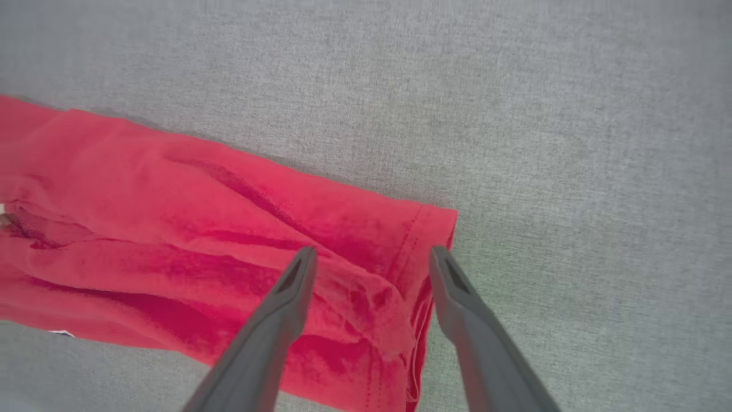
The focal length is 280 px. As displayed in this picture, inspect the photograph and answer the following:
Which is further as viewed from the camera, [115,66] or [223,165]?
[115,66]

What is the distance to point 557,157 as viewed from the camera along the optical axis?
147 mm

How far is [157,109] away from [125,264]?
9.7 centimetres

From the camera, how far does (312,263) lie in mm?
97

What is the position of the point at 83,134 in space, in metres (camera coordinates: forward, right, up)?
(0.159, -0.167, 0.041)

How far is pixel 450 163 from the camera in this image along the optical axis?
5.99 inches

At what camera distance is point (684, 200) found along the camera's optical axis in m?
0.138

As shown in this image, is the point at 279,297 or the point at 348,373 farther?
the point at 348,373

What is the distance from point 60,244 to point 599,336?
0.312 metres

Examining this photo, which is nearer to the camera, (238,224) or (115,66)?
(238,224)

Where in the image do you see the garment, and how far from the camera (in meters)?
(172, 229), 0.140 meters

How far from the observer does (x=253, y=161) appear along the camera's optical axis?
14.9cm

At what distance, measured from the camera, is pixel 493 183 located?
0.149 meters

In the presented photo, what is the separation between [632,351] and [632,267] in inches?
1.67

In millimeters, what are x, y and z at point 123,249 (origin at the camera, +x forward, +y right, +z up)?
(156, -138, -26)

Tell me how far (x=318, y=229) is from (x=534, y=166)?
0.382 feet

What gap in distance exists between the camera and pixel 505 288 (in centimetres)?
14.6

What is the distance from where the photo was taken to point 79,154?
15.6 centimetres
